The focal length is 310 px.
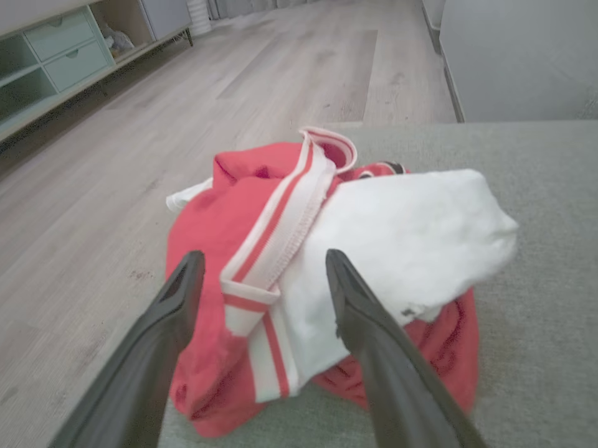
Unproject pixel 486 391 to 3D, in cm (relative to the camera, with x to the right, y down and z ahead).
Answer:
(7.6, 6.8, 12.6)

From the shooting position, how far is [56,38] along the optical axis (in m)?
1.406

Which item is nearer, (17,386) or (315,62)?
(17,386)

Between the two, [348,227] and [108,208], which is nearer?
[348,227]

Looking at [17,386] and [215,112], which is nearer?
[17,386]

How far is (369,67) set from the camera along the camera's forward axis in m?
1.515

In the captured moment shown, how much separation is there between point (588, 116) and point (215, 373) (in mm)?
520

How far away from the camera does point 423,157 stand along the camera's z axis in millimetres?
257

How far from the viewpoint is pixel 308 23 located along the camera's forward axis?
2.428 meters

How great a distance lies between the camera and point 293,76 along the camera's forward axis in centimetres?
158.4

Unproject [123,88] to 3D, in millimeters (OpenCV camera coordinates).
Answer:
(-1199, -936, 1975)

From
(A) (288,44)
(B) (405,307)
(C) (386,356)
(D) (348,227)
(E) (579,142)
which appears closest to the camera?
(C) (386,356)

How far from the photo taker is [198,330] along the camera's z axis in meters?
0.102

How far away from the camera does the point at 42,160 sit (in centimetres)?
131.1

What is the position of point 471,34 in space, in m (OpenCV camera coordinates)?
(0.437, -0.482, 0.821)

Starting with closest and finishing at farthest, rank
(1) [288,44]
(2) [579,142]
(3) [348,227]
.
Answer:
(3) [348,227], (2) [579,142], (1) [288,44]

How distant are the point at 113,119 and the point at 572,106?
1816 mm

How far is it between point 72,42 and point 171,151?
40.31 inches

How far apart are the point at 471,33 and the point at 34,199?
152.8 centimetres

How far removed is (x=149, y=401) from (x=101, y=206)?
1107 millimetres

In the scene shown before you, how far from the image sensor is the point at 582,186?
20.4cm

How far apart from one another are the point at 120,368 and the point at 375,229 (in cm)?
9.8

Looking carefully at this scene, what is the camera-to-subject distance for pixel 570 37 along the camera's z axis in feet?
1.592
